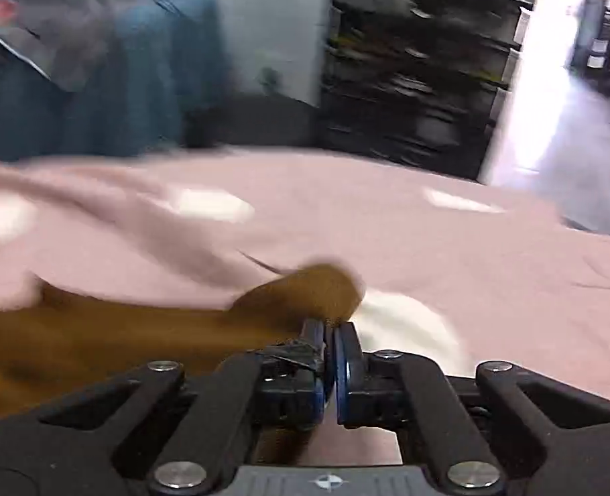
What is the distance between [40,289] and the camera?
0.289 meters

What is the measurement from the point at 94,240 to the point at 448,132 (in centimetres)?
66.6

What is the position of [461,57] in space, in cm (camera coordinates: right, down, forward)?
(25.6, -31.0, 75.1)

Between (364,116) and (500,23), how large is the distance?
294 mm

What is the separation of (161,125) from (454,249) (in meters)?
0.784

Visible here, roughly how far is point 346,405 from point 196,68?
3.410 ft

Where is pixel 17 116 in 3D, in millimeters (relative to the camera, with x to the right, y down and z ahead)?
(-514, -221, 761)

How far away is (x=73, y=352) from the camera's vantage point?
0.219 meters

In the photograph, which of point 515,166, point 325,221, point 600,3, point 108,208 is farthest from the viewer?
point 600,3

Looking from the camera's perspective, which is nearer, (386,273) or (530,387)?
(530,387)

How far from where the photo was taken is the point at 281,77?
4.327ft

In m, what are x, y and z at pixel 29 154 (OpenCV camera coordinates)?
(-0.513, -0.162, 0.817)

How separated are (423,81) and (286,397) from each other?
2.611 ft

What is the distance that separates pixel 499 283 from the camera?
0.256 meters

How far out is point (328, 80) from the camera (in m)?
0.871

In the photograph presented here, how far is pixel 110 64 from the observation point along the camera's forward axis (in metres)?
0.779

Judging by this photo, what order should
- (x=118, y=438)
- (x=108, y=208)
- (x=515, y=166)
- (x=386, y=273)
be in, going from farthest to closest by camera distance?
(x=515, y=166) → (x=108, y=208) → (x=386, y=273) → (x=118, y=438)

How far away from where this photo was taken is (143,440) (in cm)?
6.9

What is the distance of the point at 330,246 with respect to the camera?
0.281 m

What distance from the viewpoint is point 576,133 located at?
2402mm

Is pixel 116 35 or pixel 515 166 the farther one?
pixel 515 166

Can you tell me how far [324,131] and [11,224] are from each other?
661 millimetres

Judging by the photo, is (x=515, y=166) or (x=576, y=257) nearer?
(x=576, y=257)
